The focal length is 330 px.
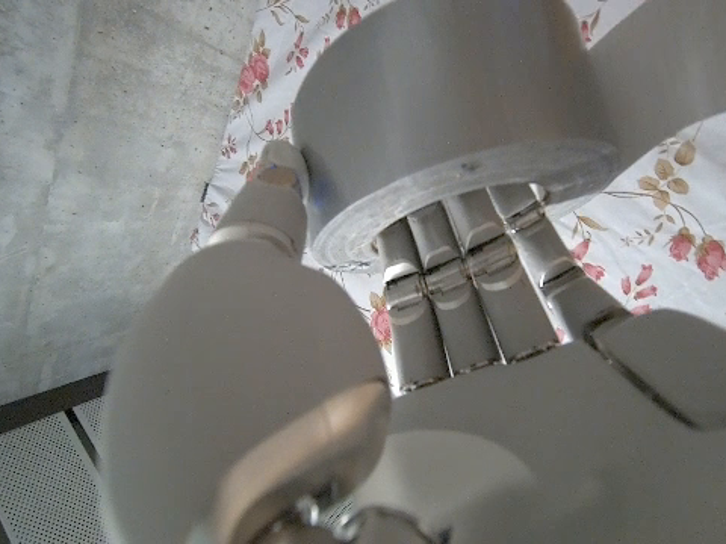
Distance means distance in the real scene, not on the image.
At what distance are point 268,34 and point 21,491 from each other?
112.8 cm

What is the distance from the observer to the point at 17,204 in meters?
0.768

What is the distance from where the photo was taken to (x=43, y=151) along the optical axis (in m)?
0.743

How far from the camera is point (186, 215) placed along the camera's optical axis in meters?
1.022

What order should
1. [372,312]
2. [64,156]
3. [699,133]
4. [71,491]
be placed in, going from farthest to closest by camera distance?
[71,491], [64,156], [372,312], [699,133]

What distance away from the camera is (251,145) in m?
0.741

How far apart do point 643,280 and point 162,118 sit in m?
0.958

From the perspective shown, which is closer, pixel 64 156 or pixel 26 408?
pixel 64 156

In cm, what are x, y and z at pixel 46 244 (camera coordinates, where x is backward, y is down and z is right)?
(-84.5, -5.2, -67.5)

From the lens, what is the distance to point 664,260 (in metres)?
0.337

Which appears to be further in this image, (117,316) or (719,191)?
(117,316)

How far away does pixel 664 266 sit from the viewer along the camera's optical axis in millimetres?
338

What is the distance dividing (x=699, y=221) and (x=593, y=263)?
0.123 meters

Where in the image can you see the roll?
(454, 105)

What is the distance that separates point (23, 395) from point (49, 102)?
75.8 centimetres

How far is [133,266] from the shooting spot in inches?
40.15

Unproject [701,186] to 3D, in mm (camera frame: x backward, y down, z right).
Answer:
(-323, -87, 373)

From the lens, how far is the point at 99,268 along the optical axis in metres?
0.957
